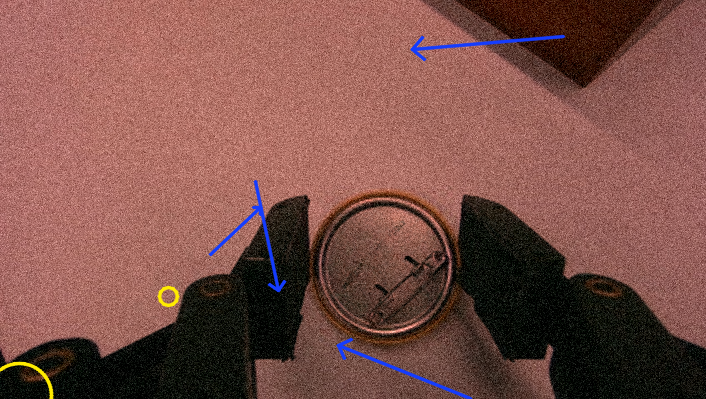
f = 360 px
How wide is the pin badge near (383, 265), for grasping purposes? 3.6 cm.
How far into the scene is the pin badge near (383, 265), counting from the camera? 9.1 cm.
